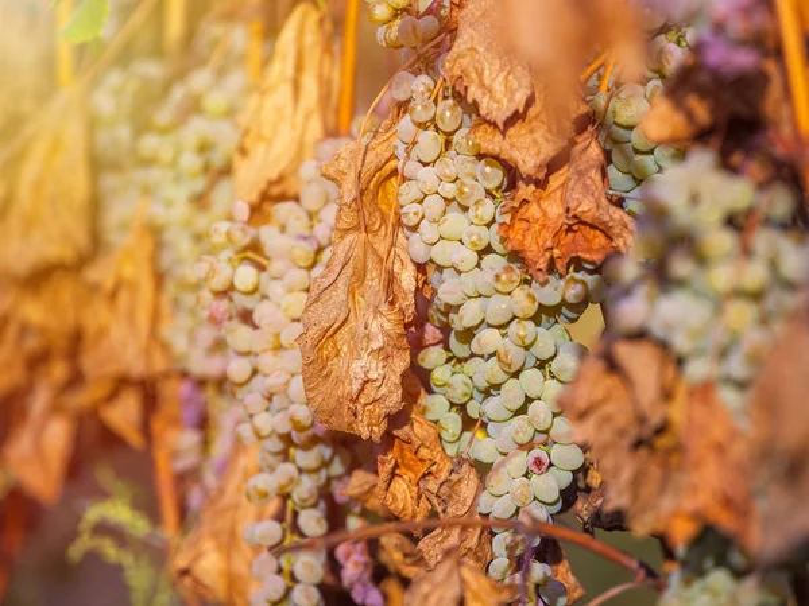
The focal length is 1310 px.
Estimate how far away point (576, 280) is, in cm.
63.7
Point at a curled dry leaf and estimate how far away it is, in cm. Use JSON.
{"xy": [360, 298], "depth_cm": 67.3}
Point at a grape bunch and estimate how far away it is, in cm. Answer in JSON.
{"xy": [488, 325], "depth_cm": 66.0}
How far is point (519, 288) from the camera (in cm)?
64.5
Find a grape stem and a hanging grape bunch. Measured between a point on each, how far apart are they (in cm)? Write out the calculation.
Grape stem: pixel (488, 523), depth: about 60.2 cm
Hanging grape bunch: pixel (712, 271), depth: about 51.5 cm
Difference across the image: about 14.0 cm
Depth difference = 60.2 - 51.5 = 8.7 cm
Distance = sqrt(difference across the image^2 + depth difference^2) = sqrt(14.0^2 + 8.7^2) = 16.5 cm
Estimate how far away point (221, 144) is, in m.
0.88
